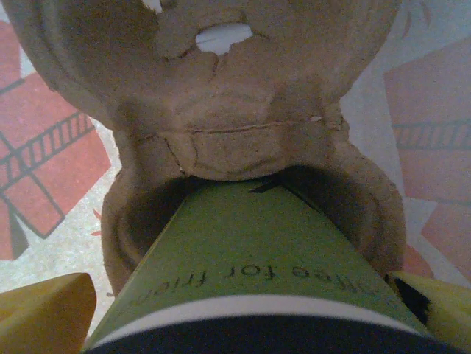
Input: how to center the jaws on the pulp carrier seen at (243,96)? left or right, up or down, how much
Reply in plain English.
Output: The in-plane displacement between the gripper axis and the pulp carrier seen at (243,96) amounts to 0.1 in to the right and 2.2 in up.
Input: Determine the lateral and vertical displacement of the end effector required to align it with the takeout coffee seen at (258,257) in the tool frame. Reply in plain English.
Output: To center the takeout coffee seen at (258,257) on the tool axis, the gripper moves 0.2 in to the right and 1.3 in up.
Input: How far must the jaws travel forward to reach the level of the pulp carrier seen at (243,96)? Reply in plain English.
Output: Measured along the approach axis, the fingertips are short of the pulp carrier seen at (243,96) by 1.0 in.
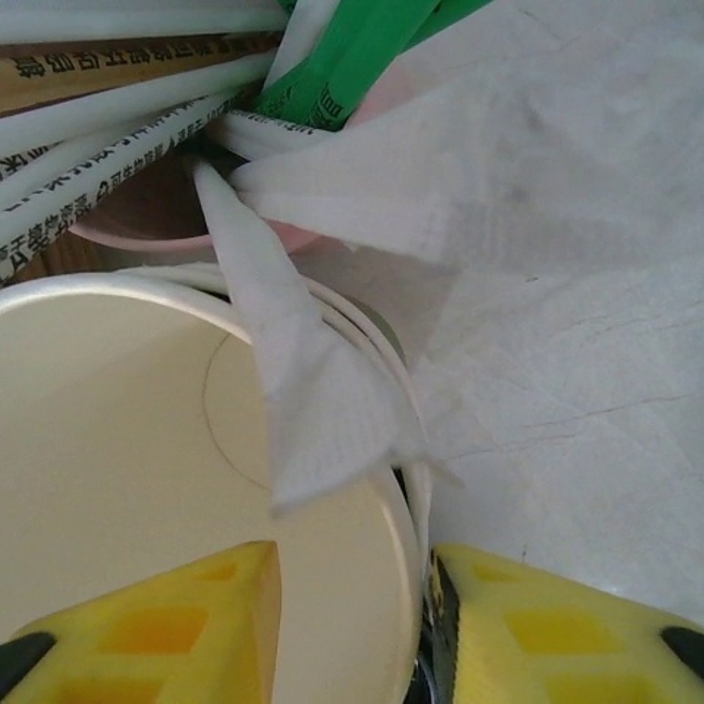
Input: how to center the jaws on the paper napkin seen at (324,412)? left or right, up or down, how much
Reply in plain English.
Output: The in-plane displacement between the gripper axis and the paper napkin seen at (324,412) amounts to 0.2 in to the left and 1.1 in up.
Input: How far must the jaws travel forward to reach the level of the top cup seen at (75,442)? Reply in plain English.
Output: Measured along the approach axis, the fingertips are short of the top cup seen at (75,442) by 1.7 in.
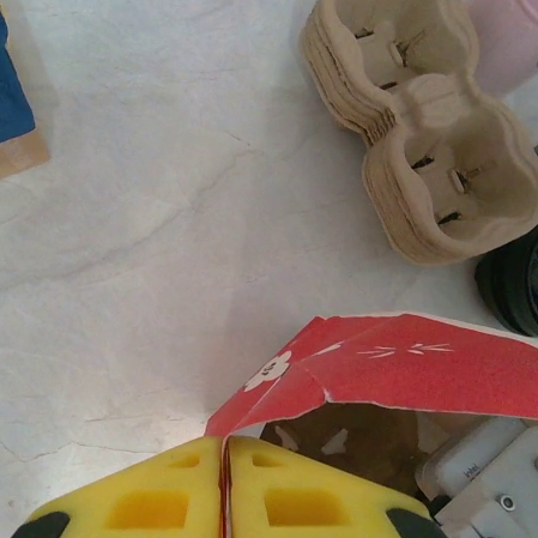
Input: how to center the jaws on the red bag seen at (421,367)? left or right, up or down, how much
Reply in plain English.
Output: The in-plane displacement between the gripper axis and the red bag seen at (421,367) amounts to 1.7 in to the right and 0.4 in up.
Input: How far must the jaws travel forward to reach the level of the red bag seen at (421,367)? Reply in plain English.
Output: Measured along the approach axis, the fingertips are short of the red bag seen at (421,367) by 0.6 in.
